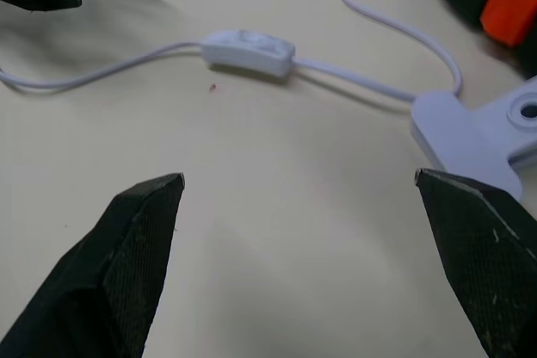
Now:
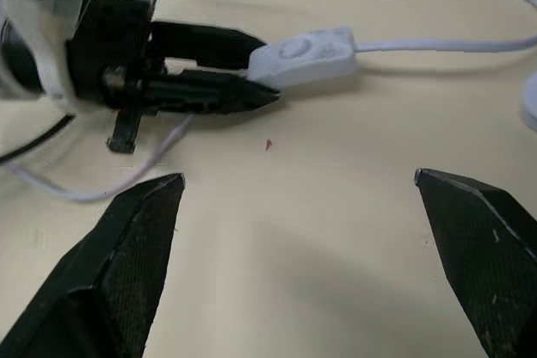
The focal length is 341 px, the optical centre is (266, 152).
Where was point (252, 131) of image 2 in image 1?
[194, 78]
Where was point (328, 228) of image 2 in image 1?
[227, 164]
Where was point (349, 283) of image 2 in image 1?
[228, 203]
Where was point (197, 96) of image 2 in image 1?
moved
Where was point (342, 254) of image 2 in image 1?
[231, 183]
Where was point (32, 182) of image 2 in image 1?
out of view
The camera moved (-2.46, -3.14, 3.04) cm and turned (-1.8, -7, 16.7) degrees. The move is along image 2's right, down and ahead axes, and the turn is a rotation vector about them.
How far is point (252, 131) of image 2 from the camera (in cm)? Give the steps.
Match in image 1: (194, 78)
Lens distortion: small
Without the rotation = (194, 78) rotated by (1.8, 7, -16.7) degrees = (216, 86)
Disparity in y = 86 - 131 = -45 px
Pixels from centre = 86 - 152 = -66 px
Depth = (focal length * move down - pixels from centre * move ahead) / disparity = (341 * (-3.14) - (-66) * 3.04) / (-45) = (-1070.74 - (-200.64)) / (-45) = -870.1 / (-45) = 19.3 cm
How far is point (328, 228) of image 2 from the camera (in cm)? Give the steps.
Match in image 1: (227, 164)
Lens distortion: small
Without the rotation = (227, 164) rotated by (1.8, 7, -16.7) degrees = (272, 158)
Disparity in y = 158 - 228 = -70 px
Pixels from centre = 158 - 152 = 6 px
Depth = (focal length * move down - pixels from centre * move ahead) / disparity = (341 * (-3.14) - 6 * 3.04) / (-70) = (-1070.74 - 18.24) / (-70) = -1088.98 / (-70) = 15.6 cm
